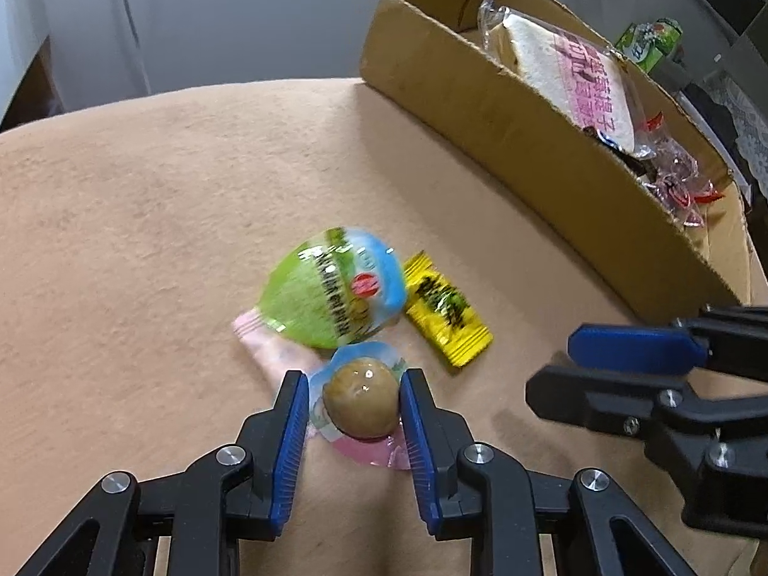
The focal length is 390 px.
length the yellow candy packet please 45 millimeters
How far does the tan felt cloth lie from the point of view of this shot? 124 millimeters
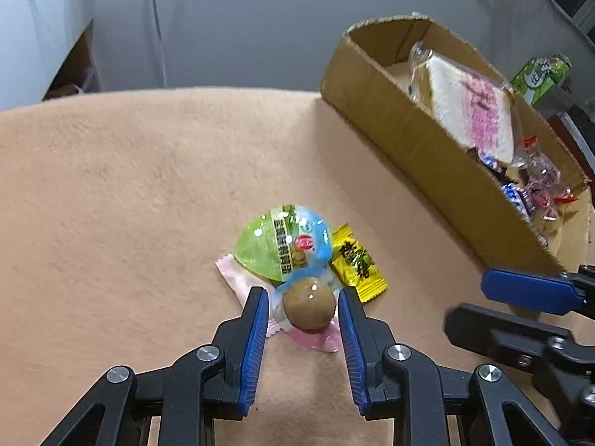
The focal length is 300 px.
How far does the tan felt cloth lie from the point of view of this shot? 146 millimeters
